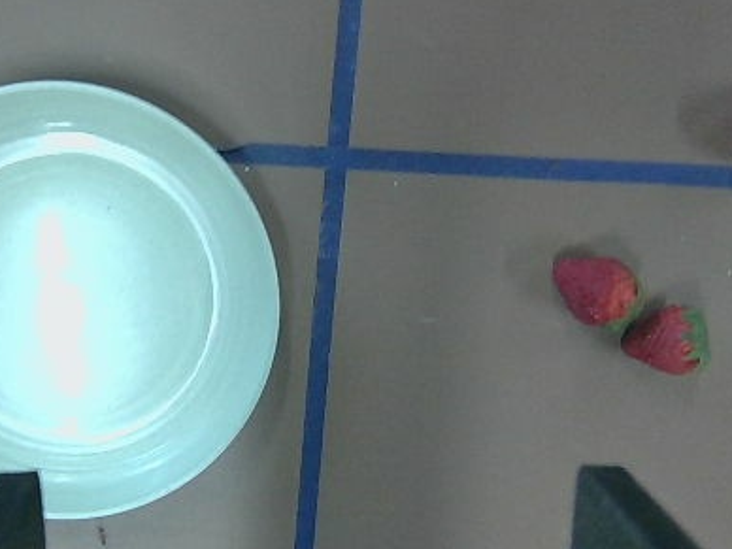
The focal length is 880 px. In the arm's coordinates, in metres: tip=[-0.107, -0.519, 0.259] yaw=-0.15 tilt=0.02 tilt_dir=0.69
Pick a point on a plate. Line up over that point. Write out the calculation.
Plate: at (59, 300)
Spot straight below the gripper: (273, 260)
Error right in the image ≈ -0.100 m
Error up in the image ≈ -0.020 m
Image right, in the arm's axes = (cos(yaw), sin(yaw)) = (cos(-0.15), sin(-0.15)) = (0.989, -0.149)
Image up, in the arm's axes = (-sin(yaw), cos(yaw)) = (0.149, 0.989)
Move = error right × image right + error up × image up = -0.100 × (0.989, -0.149) + (-0.020) × (0.149, 0.989) = (-0.102, -0.005) m
Goal = tip + move = (-0.107, -0.519) + (-0.102, -0.005) = (-0.209, -0.524) m
Distance to move = √((-0.102)² + (-0.005)²) = 0.102 m
Lined up already (within 0.02 m)? 0.102 ≥ 0.02, so no
